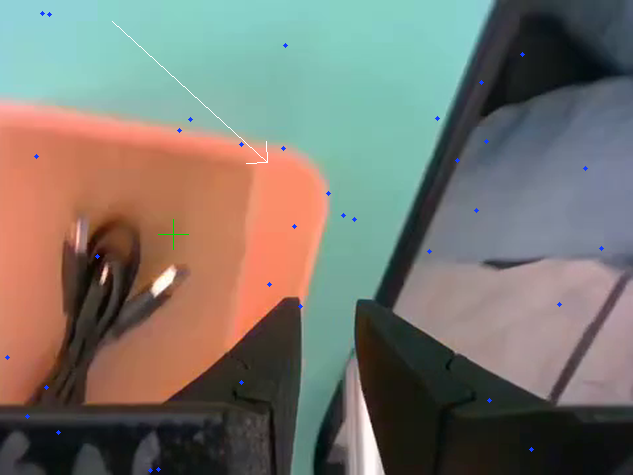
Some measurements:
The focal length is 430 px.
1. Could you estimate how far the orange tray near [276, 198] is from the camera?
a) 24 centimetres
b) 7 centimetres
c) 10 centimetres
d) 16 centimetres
a
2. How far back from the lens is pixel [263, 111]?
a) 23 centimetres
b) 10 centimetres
a
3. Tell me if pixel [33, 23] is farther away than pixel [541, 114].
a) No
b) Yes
a
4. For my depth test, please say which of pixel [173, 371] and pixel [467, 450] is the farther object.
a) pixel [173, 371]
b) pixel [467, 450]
a
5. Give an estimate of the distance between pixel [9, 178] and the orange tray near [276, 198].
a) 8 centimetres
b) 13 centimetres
b
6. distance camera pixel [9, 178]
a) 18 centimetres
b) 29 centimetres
a
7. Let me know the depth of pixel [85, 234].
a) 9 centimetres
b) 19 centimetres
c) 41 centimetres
b
